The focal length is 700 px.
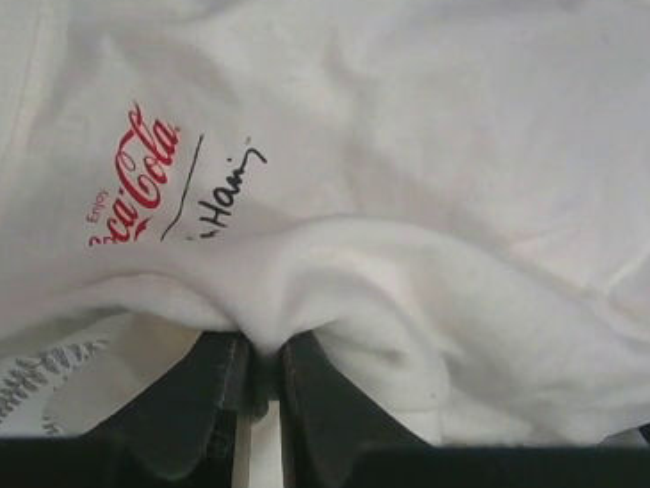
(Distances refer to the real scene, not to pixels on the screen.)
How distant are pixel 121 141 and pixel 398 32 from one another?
11.1cm

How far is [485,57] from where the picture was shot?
28.7 centimetres

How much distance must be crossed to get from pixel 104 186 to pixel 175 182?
0.024m

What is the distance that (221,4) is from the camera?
0.774 ft

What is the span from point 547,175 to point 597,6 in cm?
7.9

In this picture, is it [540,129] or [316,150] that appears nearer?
[316,150]

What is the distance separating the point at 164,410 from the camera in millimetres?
87

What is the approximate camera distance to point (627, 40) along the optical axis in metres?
0.333

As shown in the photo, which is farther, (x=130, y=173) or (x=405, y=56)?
(x=405, y=56)

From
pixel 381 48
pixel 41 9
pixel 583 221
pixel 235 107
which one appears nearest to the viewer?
pixel 41 9

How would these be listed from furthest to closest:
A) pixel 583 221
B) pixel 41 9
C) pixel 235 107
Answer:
pixel 583 221
pixel 235 107
pixel 41 9

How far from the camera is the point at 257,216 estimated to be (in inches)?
9.57

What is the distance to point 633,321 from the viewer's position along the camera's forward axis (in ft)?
1.159

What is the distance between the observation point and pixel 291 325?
0.124 m

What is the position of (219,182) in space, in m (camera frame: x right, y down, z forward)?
(-0.036, -0.021, 0.238)

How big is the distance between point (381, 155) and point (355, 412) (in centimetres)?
19.1

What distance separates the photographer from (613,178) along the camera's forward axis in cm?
34.5

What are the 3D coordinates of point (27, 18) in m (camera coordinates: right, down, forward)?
(-0.094, -0.072, 0.213)

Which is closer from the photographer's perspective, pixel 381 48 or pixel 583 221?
pixel 381 48

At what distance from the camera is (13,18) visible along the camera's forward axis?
0.211 meters

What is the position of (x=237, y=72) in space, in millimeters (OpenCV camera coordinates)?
(-30, -58, 236)

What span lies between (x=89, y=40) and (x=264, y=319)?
14.6 centimetres

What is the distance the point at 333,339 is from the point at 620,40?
10.38 inches
